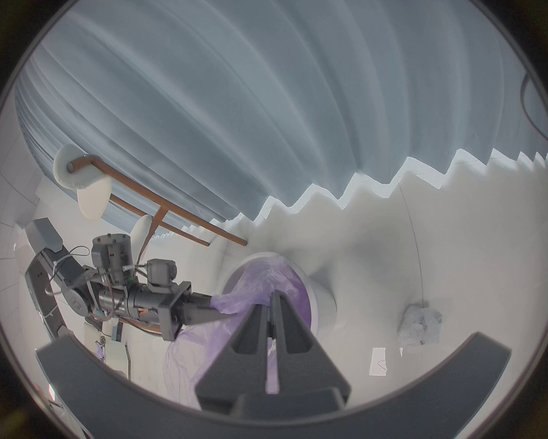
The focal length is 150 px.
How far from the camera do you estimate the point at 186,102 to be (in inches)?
10.57

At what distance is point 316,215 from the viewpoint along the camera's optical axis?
1.779 feet

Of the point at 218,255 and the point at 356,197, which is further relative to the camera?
the point at 218,255

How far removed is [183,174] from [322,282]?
0.657 m

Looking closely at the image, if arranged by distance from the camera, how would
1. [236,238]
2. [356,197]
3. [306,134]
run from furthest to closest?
[236,238]
[356,197]
[306,134]

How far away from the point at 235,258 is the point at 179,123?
596 millimetres

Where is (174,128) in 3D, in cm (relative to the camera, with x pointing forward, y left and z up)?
(36.6, 31.1, 29.3)

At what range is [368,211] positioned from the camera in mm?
429

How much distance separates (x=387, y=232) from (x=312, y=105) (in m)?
0.391

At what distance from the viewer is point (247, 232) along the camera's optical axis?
0.732 metres

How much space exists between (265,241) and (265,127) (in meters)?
0.431

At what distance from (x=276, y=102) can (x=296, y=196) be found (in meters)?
0.369

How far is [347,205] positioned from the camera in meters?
0.485

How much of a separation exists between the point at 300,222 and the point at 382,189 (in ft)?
1.069

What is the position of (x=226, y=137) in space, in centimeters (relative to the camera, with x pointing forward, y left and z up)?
(36.0, 12.8, 22.8)

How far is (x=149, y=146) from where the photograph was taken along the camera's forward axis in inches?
16.14

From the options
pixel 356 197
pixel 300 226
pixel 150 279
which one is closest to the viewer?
pixel 150 279

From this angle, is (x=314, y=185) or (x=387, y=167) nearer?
(x=387, y=167)

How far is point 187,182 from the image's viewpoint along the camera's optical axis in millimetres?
579

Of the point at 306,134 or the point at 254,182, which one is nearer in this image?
the point at 306,134

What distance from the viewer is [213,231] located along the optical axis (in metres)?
0.564

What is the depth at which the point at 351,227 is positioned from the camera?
44.1 cm

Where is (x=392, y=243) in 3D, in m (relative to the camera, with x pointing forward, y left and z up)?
(0.345, -0.334, -0.062)
